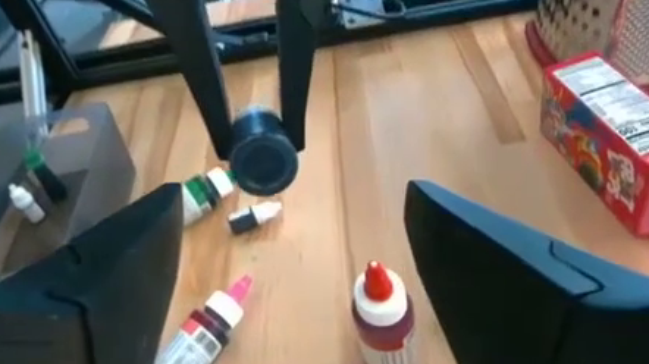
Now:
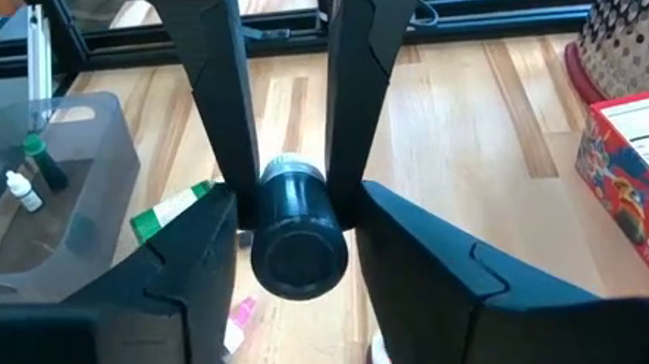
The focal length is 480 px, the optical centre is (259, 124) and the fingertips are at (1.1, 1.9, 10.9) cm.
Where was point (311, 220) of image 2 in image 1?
[269, 135]
